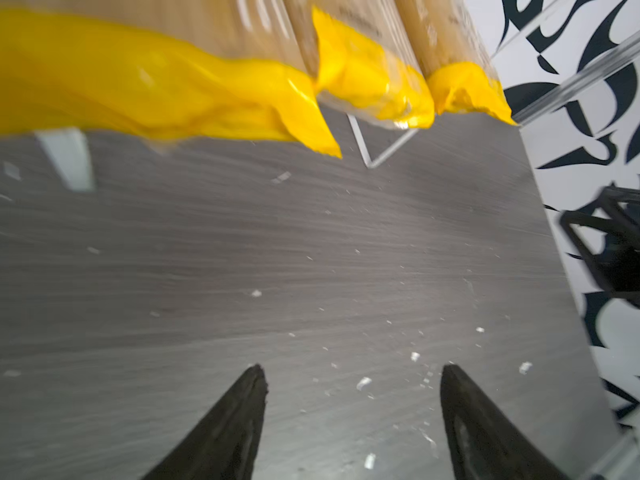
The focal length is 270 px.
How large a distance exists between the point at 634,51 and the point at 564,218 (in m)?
0.65

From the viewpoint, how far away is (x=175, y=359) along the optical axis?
211mm

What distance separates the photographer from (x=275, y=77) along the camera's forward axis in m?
0.08

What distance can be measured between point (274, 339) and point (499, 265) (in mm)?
405

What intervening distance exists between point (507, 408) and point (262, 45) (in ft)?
1.53

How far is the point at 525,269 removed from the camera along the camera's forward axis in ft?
1.56

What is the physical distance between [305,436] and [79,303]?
18.8cm

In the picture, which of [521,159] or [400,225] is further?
[521,159]

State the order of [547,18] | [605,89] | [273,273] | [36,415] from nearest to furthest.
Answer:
[36,415]
[273,273]
[547,18]
[605,89]

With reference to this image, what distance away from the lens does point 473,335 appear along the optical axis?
35.7 cm

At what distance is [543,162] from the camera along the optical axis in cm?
67.1

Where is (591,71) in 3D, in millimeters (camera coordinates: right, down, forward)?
(664, -386, 568)

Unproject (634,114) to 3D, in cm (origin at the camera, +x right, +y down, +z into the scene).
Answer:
(70.5, -26.2, 51.1)

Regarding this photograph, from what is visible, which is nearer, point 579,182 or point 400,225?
point 400,225

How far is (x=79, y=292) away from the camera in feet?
0.65

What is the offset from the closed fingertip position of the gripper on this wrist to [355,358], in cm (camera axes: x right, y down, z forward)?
(2.7, 6.4, 17.6)

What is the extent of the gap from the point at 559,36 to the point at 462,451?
803mm

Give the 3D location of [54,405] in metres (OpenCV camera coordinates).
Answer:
(-0.153, 0.090, 0.181)

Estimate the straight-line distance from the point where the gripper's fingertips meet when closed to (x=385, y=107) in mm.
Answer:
111

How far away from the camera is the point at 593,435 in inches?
16.70

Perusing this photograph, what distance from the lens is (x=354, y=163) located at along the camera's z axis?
13.60 inches

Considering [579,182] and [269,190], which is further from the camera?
[579,182]

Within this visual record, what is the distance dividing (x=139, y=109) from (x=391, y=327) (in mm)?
290

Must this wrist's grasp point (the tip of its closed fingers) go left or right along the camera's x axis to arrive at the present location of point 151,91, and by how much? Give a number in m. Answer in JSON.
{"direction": "left", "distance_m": 0.051}

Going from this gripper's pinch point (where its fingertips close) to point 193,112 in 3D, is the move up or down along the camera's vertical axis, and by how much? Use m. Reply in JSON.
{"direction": "up", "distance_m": 0.080}

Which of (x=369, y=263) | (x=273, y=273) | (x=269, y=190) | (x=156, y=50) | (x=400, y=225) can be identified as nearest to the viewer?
(x=156, y=50)

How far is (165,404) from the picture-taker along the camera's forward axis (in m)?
0.20
